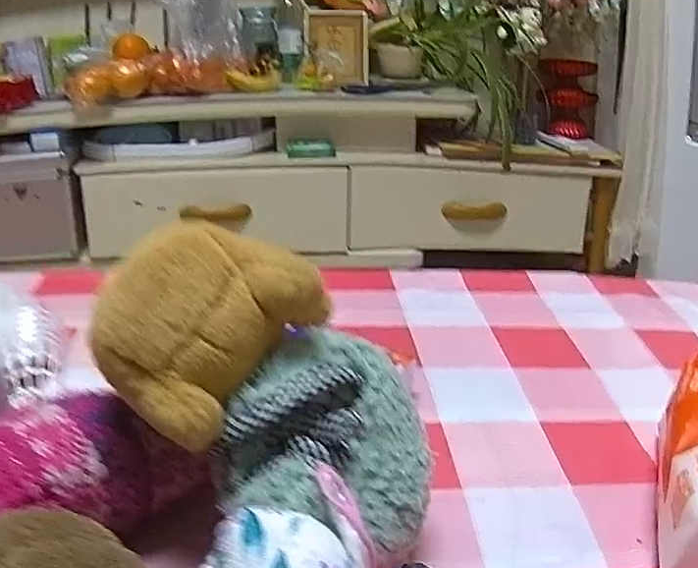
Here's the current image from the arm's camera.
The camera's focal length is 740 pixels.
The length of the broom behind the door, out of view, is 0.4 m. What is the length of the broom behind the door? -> The broom behind the door is 0.4 m long.
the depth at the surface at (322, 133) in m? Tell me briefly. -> The surface at (322, 133) sits 1.37 meters from the camera.
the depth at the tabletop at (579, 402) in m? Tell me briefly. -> Along the camera's viewing axis, the tabletop at (579, 402) is 0.37 meters out.
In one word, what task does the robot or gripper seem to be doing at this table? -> Tidying
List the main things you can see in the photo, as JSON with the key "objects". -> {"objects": ["soft toy", "checked tablecloth", "cabinet with drawers", "oranges", "potted plant", "picture frame", "glass jar", "red ornament", "flowers"]}
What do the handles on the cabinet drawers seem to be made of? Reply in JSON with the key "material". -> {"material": "wood"}
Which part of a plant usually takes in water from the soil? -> The roots
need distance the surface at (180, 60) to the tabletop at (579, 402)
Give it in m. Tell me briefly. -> Straight-line distance, the surface at (180, 60) to the tabletop at (579, 402): 1.09 meters.
